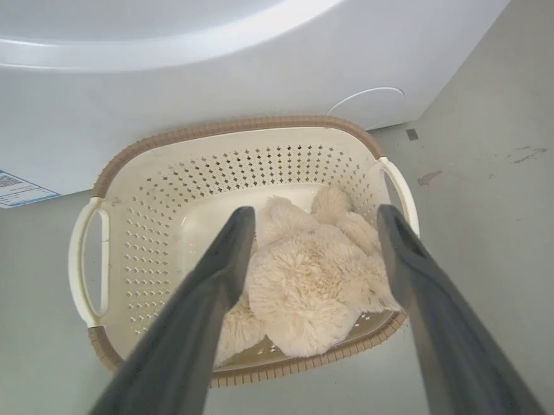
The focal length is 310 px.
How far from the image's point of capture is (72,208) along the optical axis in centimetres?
47.3

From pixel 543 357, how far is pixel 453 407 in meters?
0.507

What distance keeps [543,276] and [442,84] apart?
32.9 centimetres

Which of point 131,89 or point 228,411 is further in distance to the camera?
point 228,411

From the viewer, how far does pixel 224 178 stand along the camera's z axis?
16.55 inches

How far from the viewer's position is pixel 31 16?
8.45 inches

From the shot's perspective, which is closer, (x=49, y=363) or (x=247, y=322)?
(x=247, y=322)

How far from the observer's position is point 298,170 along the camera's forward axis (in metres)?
0.414

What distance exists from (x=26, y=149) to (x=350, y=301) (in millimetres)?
343

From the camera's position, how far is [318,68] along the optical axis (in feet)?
0.956

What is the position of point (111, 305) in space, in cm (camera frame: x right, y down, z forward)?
(-15.2, 9.0, 30.7)

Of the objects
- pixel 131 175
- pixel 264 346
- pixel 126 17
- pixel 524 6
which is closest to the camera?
pixel 126 17

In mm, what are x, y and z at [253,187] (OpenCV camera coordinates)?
(-35, -30, 451)

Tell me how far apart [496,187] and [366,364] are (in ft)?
1.126

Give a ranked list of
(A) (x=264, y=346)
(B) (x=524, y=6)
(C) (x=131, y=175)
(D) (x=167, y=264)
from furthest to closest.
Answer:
(B) (x=524, y=6), (D) (x=167, y=264), (C) (x=131, y=175), (A) (x=264, y=346)

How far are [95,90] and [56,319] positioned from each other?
1.076ft

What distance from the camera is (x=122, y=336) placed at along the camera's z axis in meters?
0.303

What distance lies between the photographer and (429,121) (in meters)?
0.492

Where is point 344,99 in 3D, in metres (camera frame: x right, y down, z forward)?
(0.077, -0.128, 0.351)

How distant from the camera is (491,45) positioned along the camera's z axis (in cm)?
52.7

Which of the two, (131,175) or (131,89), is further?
(131,175)

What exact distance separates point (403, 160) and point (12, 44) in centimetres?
46.2

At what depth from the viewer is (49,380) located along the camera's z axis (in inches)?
16.53
